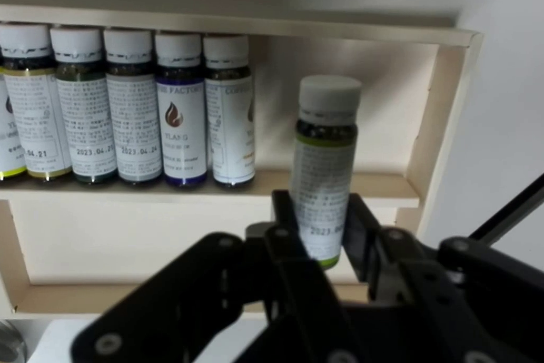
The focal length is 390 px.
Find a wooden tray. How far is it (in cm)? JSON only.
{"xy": [193, 21], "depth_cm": 17.3}
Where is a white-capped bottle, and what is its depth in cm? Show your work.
Position in the image: (325, 157)
Edges: (292, 169), (351, 175)
Size in pixels = √((351 − 292)² + (175 − 169)²) = 59 px
Physical size ≈ 2.4 cm
Depth = focal length × physical size / size in pixels = 390 × 2.4 / 59 = 15.9 cm
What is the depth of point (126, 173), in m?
0.207
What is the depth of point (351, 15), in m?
0.197
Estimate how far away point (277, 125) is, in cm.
22.0
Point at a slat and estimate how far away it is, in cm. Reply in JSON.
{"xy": [82, 194], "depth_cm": 20.9}
